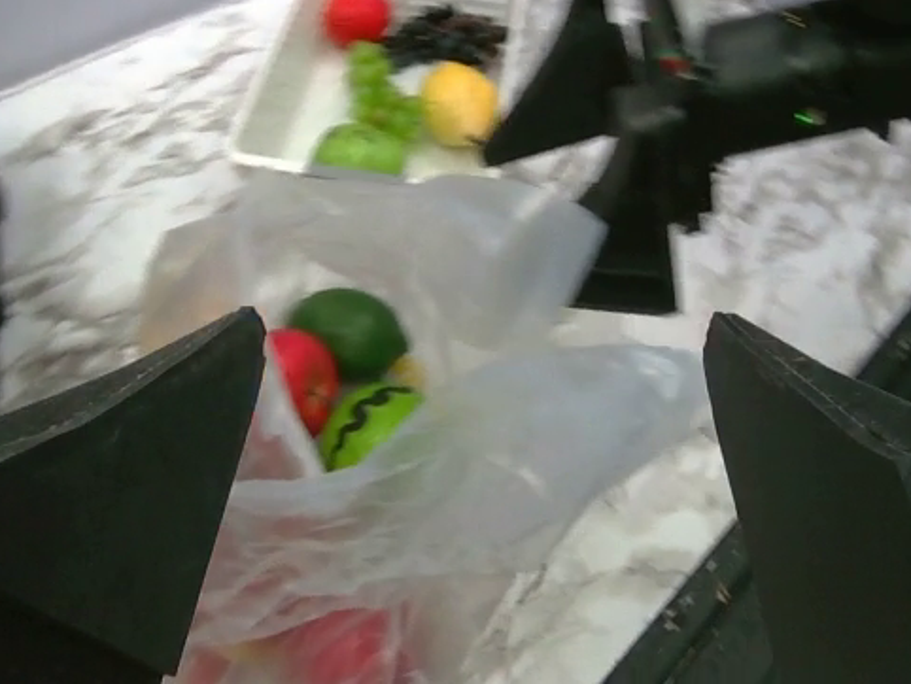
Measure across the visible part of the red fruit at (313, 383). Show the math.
Actual size ≈ 5.9 cm
Edges: (290, 329), (328, 417)
Apparent size = √((328 − 290)² + (417 − 329)²) = 96 px
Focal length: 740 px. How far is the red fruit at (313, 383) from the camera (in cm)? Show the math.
Distance = focal length × actual size ÷ apparent size = 740 × 5.9 ÷ 96 = 45.5 cm
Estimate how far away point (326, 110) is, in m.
0.706
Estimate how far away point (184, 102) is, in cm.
70.0
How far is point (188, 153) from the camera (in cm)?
66.5
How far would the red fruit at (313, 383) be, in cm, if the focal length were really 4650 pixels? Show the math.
Distance = focal length × actual size ÷ apparent size = 4650 × 5.9 ÷ 96 = 285.8 cm
